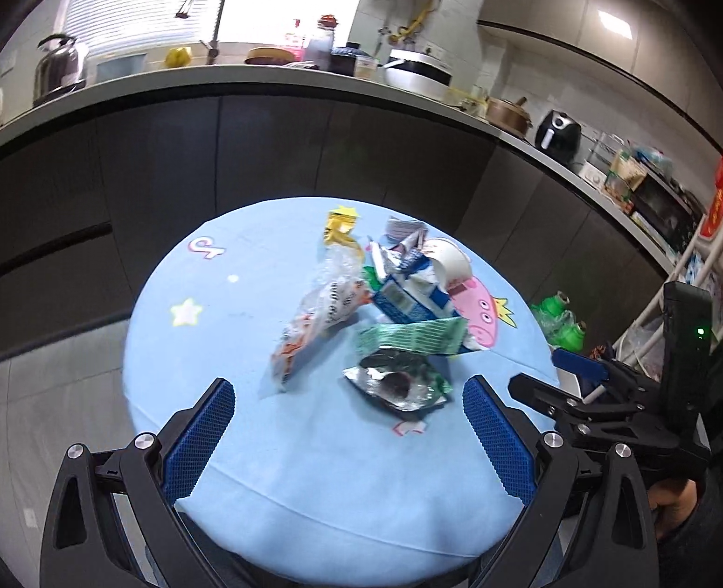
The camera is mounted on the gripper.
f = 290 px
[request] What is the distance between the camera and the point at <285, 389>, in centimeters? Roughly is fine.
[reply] 23
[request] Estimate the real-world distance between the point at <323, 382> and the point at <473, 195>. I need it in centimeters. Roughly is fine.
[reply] 159
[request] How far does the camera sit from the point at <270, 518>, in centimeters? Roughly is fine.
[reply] 15
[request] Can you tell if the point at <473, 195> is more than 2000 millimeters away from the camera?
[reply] Nope.
